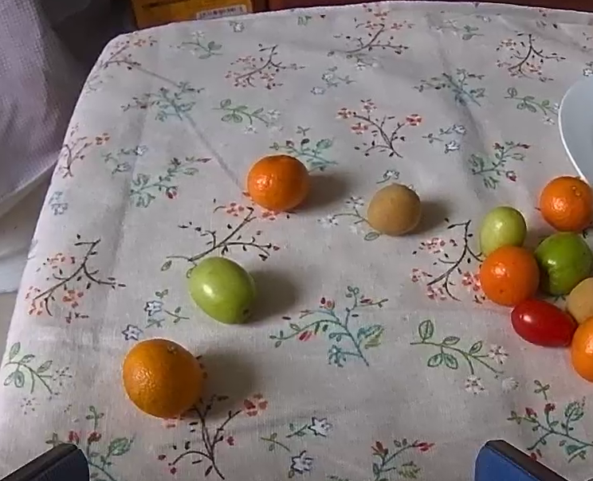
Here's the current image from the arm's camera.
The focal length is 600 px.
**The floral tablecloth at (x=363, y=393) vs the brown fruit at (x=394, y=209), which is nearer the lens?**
The floral tablecloth.

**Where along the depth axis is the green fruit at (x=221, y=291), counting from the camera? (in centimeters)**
27.1 cm.

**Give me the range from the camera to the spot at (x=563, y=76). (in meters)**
0.416 m.

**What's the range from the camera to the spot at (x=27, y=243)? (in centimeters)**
68.7 cm.

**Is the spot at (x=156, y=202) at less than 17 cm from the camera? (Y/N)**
N.

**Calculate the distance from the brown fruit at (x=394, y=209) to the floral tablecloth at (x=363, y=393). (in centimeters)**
9.9 cm.

